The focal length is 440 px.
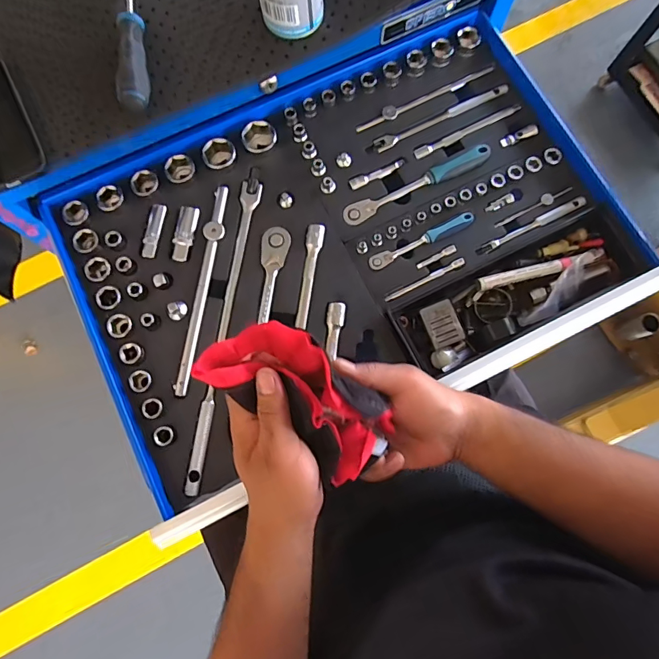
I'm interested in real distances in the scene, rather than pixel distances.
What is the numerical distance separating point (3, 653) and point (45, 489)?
0.483 meters

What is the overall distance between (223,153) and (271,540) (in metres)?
0.445

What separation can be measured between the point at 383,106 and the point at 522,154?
179mm

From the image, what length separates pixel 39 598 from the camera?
4.717ft

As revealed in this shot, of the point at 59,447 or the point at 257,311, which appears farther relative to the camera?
the point at 59,447

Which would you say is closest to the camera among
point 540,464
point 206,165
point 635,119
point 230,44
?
point 540,464

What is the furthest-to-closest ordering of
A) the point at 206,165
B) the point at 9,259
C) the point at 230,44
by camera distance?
the point at 9,259
the point at 206,165
the point at 230,44

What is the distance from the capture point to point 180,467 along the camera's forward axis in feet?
1.501

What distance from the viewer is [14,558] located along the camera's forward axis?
4.929 feet

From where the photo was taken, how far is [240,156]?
53.8cm

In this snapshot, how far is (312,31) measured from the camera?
18.79 inches

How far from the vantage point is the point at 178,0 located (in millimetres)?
499

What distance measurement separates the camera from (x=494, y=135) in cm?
53.8

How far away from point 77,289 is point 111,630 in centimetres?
156.8

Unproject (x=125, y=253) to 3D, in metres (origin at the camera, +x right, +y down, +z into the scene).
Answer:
(-0.237, -0.089, 0.514)

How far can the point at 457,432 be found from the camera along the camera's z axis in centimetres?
35.9

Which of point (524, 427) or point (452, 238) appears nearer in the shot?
point (524, 427)

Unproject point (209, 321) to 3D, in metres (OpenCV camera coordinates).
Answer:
(-0.135, -0.009, 0.495)

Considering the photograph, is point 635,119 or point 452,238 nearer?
point 452,238

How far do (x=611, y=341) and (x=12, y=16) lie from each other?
60.37 inches

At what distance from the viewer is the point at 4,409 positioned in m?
1.578

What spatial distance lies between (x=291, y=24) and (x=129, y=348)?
380 mm

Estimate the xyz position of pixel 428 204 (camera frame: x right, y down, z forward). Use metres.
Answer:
(0.115, -0.145, 0.513)
